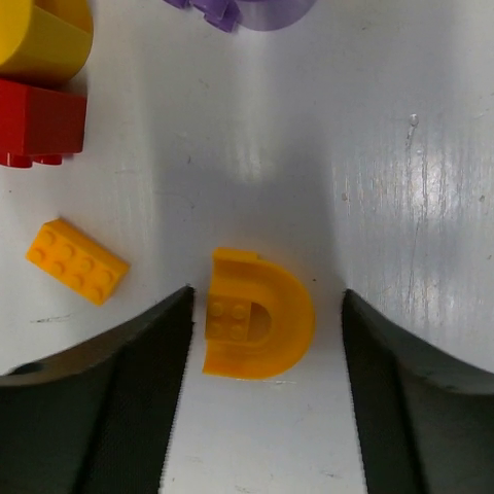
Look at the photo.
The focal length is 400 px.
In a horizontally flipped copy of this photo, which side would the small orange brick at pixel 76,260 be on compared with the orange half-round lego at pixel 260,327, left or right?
right
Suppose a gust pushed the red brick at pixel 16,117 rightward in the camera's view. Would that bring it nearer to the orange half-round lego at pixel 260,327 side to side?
yes
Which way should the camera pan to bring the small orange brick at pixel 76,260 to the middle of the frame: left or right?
left
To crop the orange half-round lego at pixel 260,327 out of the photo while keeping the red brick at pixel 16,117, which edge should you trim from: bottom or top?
bottom
